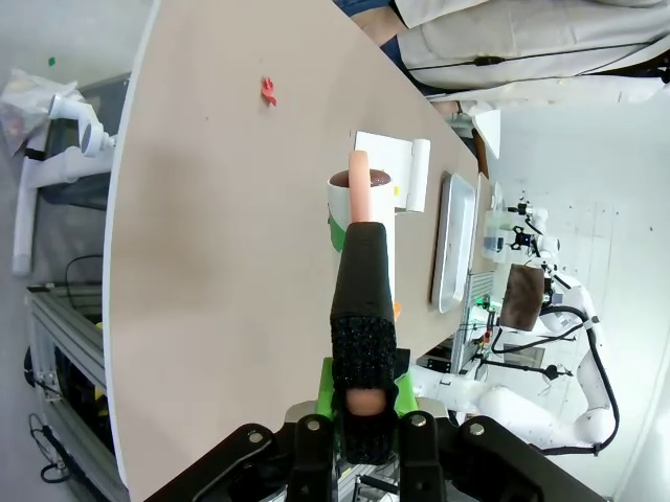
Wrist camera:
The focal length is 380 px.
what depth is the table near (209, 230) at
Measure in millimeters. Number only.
334

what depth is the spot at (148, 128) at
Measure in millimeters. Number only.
263

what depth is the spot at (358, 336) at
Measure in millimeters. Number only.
110

